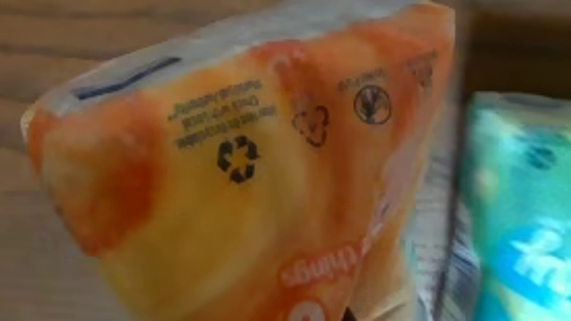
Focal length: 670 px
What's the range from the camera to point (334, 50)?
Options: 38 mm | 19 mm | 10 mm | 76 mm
76 mm

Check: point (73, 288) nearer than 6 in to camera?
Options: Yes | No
No

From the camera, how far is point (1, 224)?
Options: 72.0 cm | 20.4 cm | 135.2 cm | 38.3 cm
20.4 cm

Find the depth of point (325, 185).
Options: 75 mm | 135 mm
75 mm

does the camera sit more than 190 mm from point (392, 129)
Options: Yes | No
No

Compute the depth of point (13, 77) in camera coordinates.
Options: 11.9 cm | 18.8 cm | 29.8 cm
18.8 cm

